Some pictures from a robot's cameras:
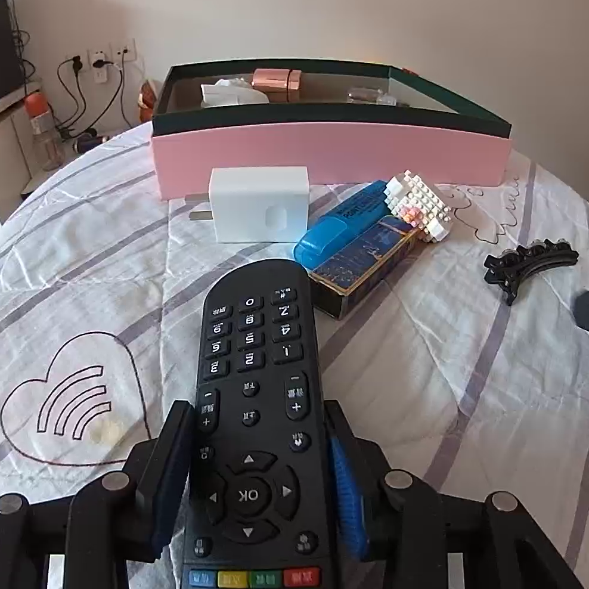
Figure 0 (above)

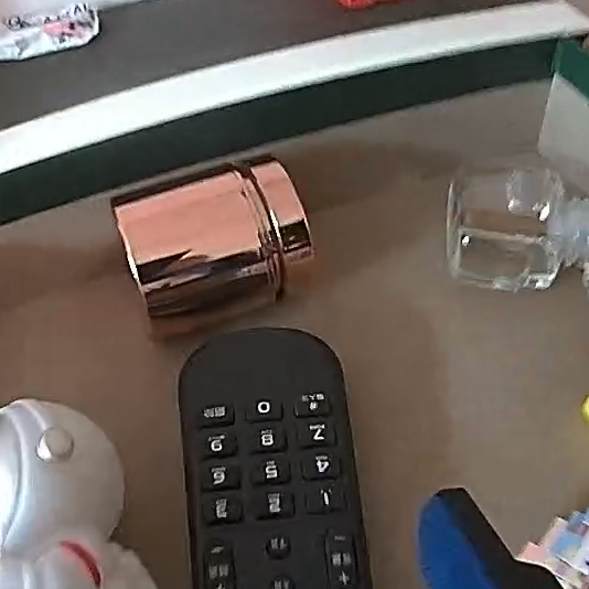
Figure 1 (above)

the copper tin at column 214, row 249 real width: 5cm
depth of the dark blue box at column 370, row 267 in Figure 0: 16cm
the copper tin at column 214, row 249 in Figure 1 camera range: 19cm
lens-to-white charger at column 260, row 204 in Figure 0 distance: 17cm
